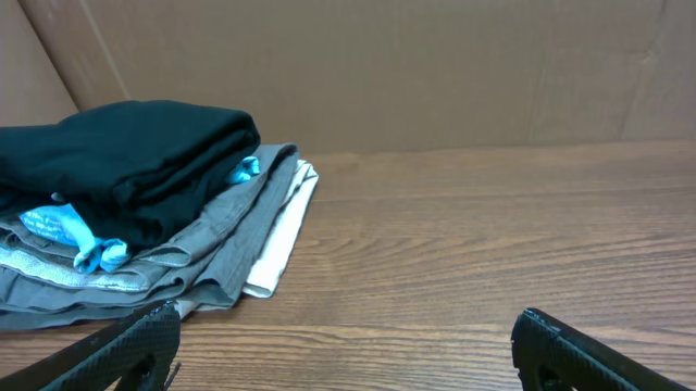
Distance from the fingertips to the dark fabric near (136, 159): 302 mm.
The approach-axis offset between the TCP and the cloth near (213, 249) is 196 mm.
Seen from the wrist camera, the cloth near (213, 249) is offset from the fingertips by 123 mm left.
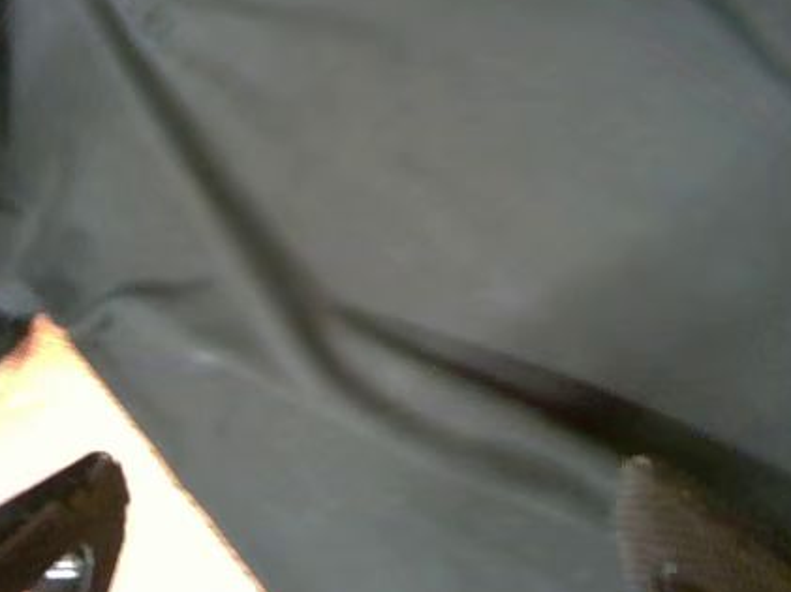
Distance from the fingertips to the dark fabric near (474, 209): 178 mm.
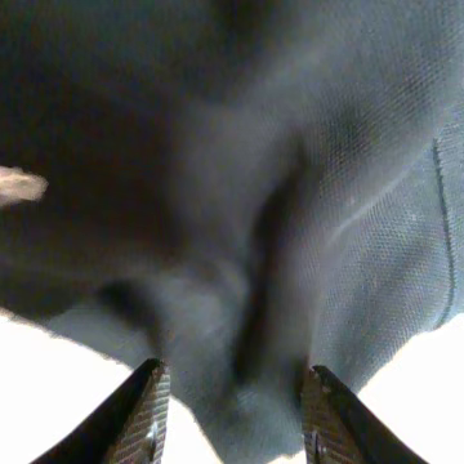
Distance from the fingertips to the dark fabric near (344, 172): 55 mm.
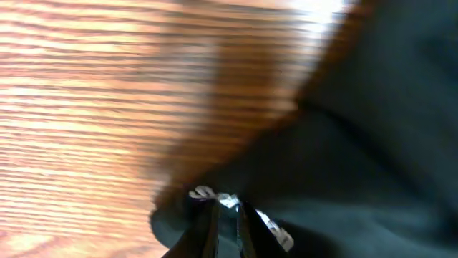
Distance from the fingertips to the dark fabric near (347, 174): 48 mm.
